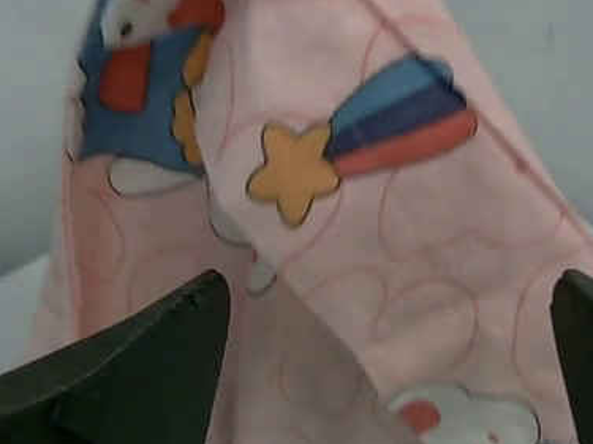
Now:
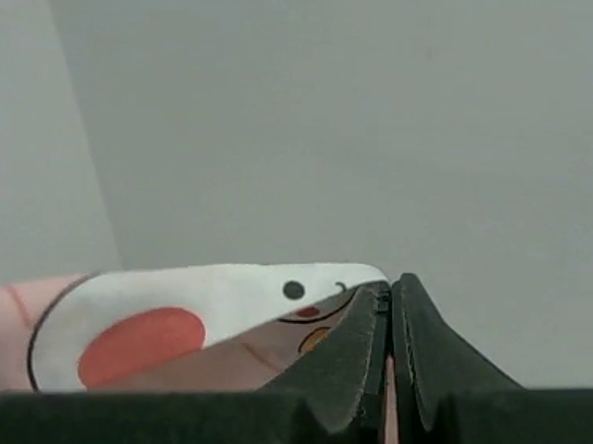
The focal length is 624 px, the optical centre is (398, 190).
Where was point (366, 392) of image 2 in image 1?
on the gripper
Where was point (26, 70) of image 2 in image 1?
out of view
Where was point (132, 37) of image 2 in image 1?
out of view
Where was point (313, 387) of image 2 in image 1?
on the gripper
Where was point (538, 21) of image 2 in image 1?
out of view
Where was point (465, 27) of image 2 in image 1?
out of view
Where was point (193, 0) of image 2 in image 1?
out of view
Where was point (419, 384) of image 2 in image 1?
on the gripper
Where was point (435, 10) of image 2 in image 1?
out of view
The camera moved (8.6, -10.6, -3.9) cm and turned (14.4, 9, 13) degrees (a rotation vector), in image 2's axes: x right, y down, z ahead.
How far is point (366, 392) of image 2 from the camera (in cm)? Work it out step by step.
In image 1: it moves with the camera, so can't triangulate
Estimated depth ≈ 7.9 cm
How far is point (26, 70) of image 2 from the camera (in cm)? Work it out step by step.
In image 1: out of view, so can't triangulate
Estimated depth ≈ 69.4 cm
